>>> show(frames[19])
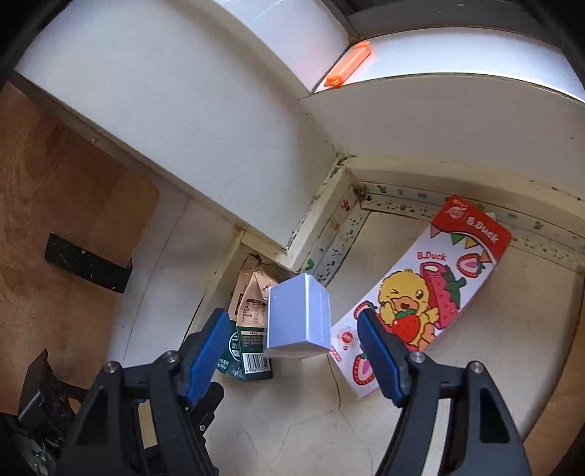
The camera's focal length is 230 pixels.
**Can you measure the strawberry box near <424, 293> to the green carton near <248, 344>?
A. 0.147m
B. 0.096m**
A

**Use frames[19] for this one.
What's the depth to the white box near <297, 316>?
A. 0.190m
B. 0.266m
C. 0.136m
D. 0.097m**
D

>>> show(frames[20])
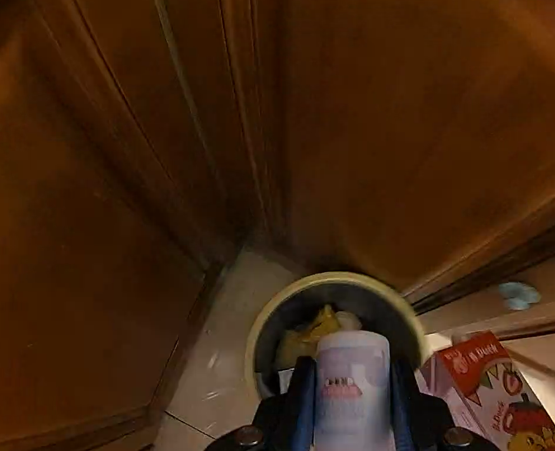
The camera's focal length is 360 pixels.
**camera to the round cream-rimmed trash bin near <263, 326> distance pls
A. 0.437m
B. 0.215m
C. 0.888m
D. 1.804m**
A

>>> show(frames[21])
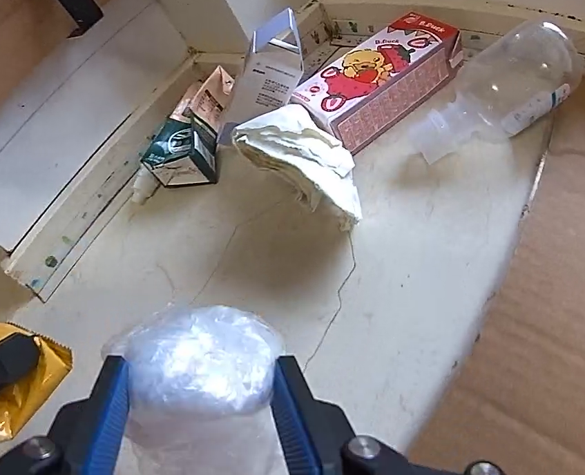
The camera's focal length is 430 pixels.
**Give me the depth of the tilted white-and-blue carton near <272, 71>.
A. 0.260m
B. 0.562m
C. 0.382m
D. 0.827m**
A

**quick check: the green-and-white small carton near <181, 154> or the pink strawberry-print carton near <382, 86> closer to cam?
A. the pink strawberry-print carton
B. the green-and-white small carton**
A

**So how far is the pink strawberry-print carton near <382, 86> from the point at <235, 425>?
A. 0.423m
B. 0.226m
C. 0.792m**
B

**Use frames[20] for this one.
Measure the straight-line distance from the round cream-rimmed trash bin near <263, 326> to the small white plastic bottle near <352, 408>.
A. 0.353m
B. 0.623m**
A

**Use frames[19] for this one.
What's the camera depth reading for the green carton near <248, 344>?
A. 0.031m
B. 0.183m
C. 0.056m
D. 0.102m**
B

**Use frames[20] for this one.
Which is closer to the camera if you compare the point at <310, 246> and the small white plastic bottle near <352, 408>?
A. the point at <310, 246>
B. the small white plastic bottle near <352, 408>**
B

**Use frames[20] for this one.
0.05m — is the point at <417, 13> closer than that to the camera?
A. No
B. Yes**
A

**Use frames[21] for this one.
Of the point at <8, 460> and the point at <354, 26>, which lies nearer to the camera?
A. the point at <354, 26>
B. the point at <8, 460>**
B

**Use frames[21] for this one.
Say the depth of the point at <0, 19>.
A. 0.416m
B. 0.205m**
B

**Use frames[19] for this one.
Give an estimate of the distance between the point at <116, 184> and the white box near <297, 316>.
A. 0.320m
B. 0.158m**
B

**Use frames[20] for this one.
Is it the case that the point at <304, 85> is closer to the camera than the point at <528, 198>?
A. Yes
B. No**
B

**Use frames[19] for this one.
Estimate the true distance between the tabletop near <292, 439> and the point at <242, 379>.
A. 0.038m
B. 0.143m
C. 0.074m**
C

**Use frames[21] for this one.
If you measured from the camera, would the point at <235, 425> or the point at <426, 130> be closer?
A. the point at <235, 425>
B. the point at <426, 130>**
A

